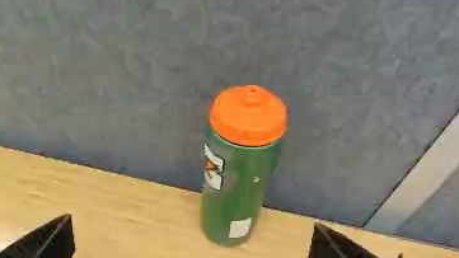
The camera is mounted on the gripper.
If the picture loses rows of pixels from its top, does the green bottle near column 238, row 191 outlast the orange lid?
yes

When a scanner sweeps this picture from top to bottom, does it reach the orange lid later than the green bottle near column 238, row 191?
no

